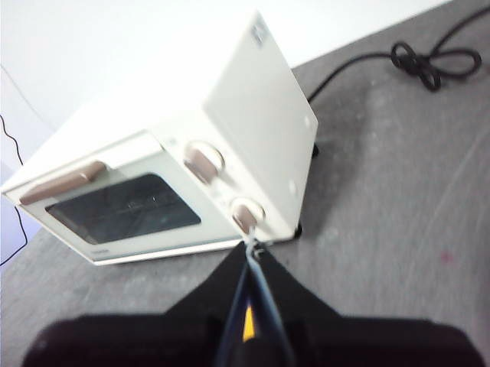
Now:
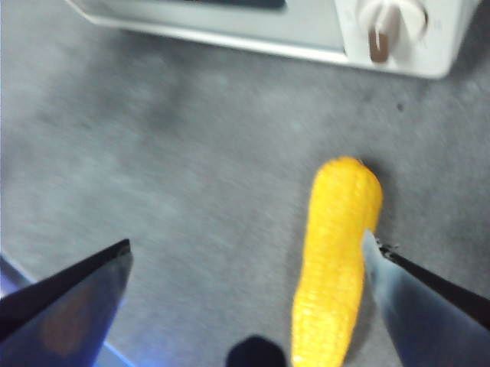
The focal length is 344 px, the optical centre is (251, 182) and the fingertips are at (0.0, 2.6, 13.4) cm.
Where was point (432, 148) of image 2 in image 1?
[307, 280]
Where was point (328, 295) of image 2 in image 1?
out of view
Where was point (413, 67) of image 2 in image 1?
[275, 235]
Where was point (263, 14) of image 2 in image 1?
[193, 227]
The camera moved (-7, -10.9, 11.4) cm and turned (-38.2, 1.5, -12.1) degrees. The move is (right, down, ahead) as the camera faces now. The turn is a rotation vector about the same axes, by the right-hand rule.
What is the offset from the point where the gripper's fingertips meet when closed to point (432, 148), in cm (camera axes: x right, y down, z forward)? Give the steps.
Match in image 1: (307, 280)
Lens distortion: small
Without the rotation = (307, 280) rotated by (38.2, -1.5, 12.1) degrees = (302, 52)
Parallax in x = 302 - 432 = -130 px
Pixels from centre = 302 - 251 = 51 px
Depth = (focal length * move right - pixels from centre * move ahead) / parallax = (344 * (-7) - 51 * 11.4) / (-130) = (-2408 - 581.4) / (-130) = -2989.4 / (-130) = 23.0 cm
Right of the camera = (x - centre x) * depth / focal length = (432 - 251) * 23.0 / 344 = 12.1 cm
Down from the camera = (y - centre y) * depth / focal length = (148 - 182) * 23.0 / 344 = -2.3 cm
Offset = (right, down, depth) - fingertips = (12.1, -2.3, 23.0) - (0.0, 2.6, 13.4) = (12.1, -4.9, 9.6) cm
If I closed now, would that point be between the fingertips? no
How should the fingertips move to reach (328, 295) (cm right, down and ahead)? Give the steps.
Match in image 1: out of view, so can't triangulate
Depth by eye ~ 19.9 cm
Right of the camera = (x - centre x) * depth / focal length = (328 - 251) * 19.9 / 344 = 4.5 cm
Down from the camera = (y - centre y) * depth / focal length = (295 - 182) * 19.9 / 344 = 6.5 cm
Offset = (right, down, depth) - fingertips = (4.5, 6.5, 19.9) - (0.0, 2.6, 13.4) = (4.5, 3.9, 6.5) cm
If I closed now, would that point be between the fingertips? no
